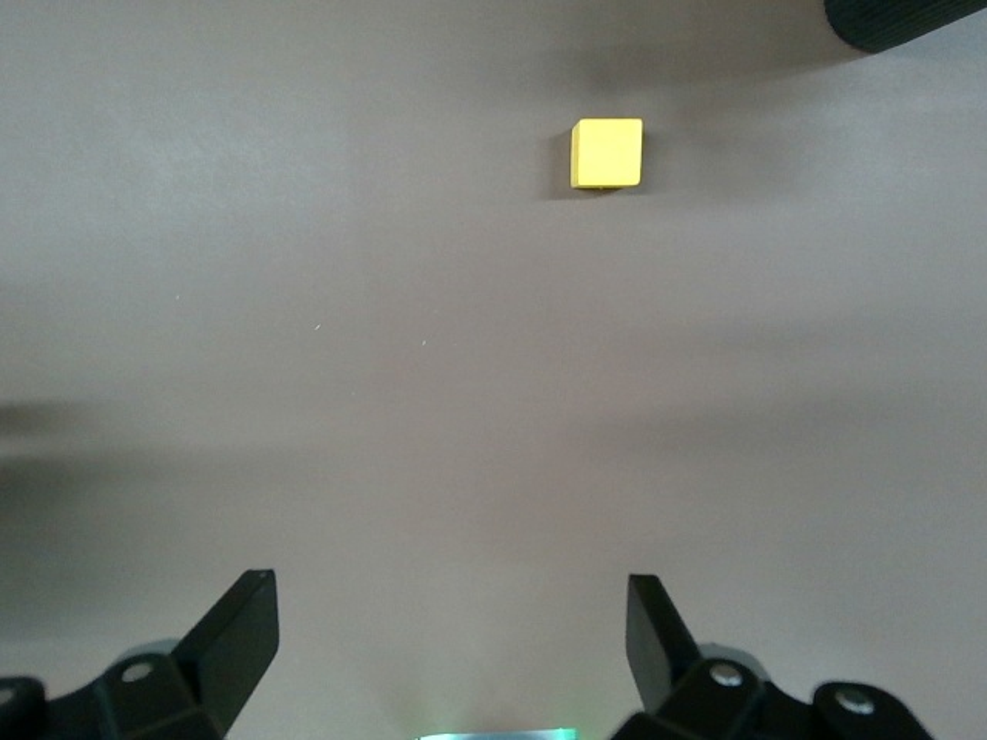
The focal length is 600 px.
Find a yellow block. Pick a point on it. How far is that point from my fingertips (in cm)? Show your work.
Where the fingertips would meet: pixel (458, 589), depth: about 16.4 cm
Yellow block: pixel (608, 153), depth: about 47.0 cm
Ahead = object depth - fingertip depth = 47.0 - 16.4 = 30.6 cm
Right of the fingertips: about 9.8 cm
Down from the fingertips: about -23.3 cm
Straight-line distance = sqrt(ahead^2 + right^2 + down^2) = sqrt(30.6^2 + 9.8^2 + (-23.3)^2) = 39.7 cm
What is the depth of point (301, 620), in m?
0.63
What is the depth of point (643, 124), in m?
0.51
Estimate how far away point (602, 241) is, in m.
0.53
